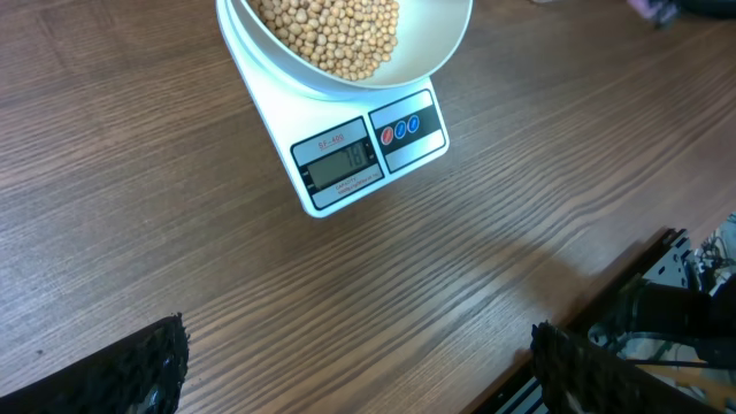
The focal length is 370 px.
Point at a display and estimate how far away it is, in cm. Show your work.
Position in the image: (346, 160)
Opposite edges: (311, 178), (365, 152)
Size in pixels = √((365 − 311)² + (178 − 152)²) = 60 px
True size ≈ 5.0 cm
Distance from the camera = focal length × true size ÷ size in pixels = 370 × 5.0 ÷ 60 = 30.8 cm
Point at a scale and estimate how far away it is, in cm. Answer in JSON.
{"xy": [357, 138], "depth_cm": 30.3}
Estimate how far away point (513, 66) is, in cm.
40.3
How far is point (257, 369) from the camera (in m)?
0.287
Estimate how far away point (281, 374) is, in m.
0.295
